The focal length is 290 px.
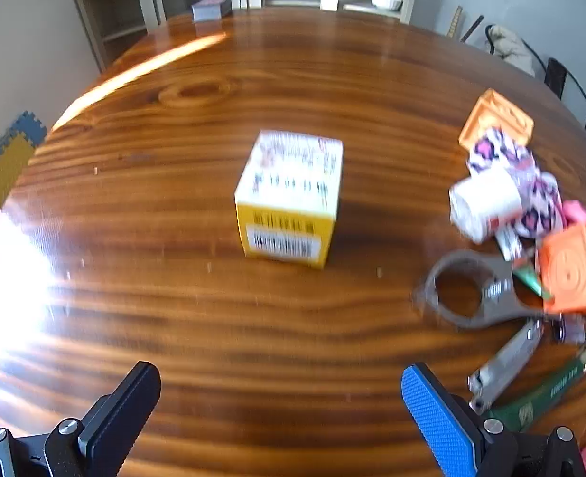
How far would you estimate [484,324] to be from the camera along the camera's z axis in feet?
0.467

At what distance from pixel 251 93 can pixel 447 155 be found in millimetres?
191

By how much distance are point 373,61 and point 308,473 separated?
42.9cm

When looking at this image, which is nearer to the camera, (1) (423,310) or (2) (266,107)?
(1) (423,310)

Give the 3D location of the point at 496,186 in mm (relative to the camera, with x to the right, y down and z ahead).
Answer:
(134, -39, 158)

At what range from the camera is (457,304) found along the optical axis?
155 mm

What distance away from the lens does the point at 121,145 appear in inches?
8.76

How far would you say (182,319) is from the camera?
0.473 feet

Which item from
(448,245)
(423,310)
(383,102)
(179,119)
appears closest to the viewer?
(423,310)

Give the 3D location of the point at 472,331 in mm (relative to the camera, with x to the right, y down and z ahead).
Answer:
(110, 52, 146)

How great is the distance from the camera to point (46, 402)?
0.354 feet

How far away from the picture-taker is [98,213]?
0.181 m

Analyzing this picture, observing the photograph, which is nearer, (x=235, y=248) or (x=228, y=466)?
(x=228, y=466)

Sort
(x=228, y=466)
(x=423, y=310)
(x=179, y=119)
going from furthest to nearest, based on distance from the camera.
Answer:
(x=179, y=119) → (x=423, y=310) → (x=228, y=466)

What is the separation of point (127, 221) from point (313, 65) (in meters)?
0.270

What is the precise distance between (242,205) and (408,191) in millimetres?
128

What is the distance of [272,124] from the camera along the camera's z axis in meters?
0.234

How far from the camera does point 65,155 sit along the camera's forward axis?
8.73 inches

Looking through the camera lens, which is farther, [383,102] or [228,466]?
[383,102]

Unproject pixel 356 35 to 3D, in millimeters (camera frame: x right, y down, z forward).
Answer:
(107, -344, 396)

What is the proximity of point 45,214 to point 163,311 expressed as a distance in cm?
15.7

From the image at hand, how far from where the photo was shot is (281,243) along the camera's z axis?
15.1 centimetres

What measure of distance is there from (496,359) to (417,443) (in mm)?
67
